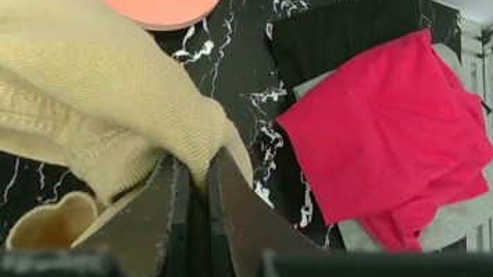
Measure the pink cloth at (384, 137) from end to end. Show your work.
Physical span ≈ 18.0 cm
Edge pixels: (334, 71), (438, 207)
Apparent span = √((438 − 334)² + (207 − 71)²) = 171 px
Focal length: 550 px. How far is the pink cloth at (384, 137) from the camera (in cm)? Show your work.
Depth = focal length × physical span / apparent span = 550 × 18.0 / 171 = 57.9 cm
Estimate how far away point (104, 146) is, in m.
0.149
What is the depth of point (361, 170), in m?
0.567
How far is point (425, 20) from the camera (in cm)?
76.7
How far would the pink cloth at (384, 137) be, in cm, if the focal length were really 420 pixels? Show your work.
Depth = focal length × physical span / apparent span = 420 × 18.0 / 171 = 44.2 cm
